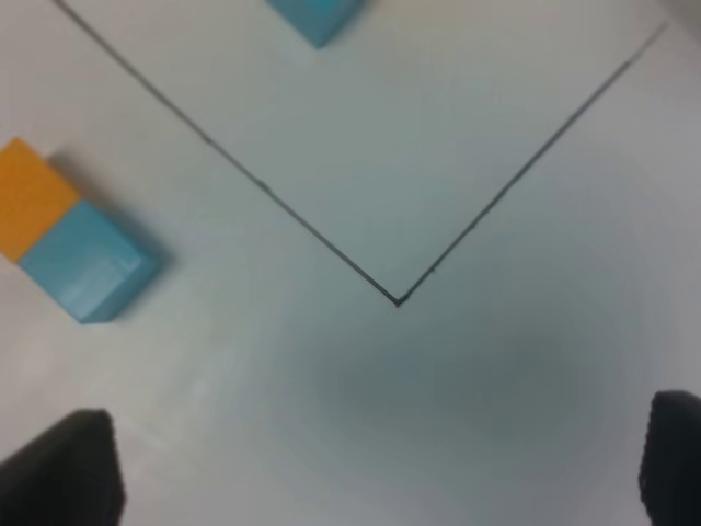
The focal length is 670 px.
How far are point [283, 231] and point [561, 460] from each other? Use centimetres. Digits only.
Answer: 18.4
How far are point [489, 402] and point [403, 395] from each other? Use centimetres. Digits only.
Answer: 4.4
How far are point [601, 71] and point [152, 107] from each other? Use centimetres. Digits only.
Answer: 23.6
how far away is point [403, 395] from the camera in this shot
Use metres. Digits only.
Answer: 0.337
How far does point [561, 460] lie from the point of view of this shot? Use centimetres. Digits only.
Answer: 34.4
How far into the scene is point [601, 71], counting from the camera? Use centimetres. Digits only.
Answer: 36.2
